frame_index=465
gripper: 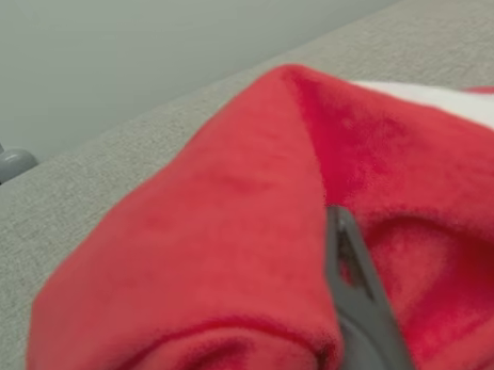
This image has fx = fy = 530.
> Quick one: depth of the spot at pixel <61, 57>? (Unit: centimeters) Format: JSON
{"estimate_cm": 54.5}
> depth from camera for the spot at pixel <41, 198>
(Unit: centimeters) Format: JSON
{"estimate_cm": 29.1}
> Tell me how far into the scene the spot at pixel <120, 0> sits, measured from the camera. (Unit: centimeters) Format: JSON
{"estimate_cm": 55.0}
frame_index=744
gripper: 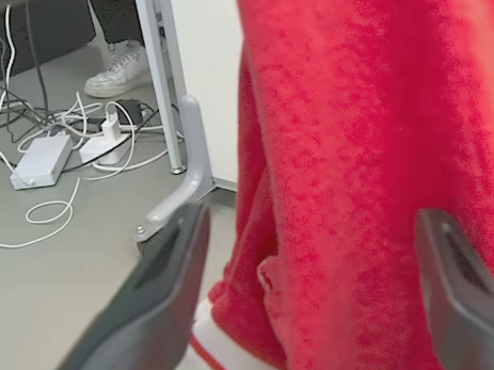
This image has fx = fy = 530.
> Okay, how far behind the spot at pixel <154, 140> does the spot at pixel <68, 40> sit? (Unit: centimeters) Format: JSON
{"estimate_cm": 53.5}
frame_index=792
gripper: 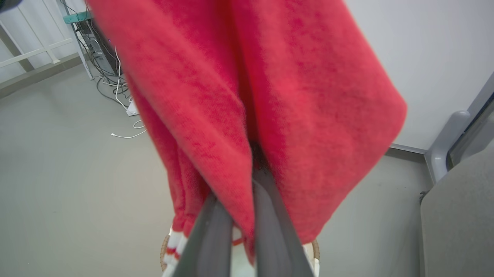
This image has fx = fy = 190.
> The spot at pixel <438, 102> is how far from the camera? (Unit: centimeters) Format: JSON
{"estimate_cm": 49.8}
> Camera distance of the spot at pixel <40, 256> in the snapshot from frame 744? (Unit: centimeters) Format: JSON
{"estimate_cm": 101.3}
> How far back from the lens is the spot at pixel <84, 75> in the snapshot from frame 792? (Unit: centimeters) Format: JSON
{"estimate_cm": 176.4}
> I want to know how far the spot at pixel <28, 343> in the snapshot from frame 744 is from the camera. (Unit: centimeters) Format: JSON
{"estimate_cm": 82.7}
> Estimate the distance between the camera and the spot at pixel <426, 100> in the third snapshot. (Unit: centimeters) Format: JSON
{"estimate_cm": 51.0}
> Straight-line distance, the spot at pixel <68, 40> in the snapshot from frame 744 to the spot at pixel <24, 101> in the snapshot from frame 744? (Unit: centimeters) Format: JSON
{"estimate_cm": 34.7}
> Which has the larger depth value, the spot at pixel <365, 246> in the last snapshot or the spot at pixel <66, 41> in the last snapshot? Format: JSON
{"estimate": "spot at pixel <66, 41> in the last snapshot"}
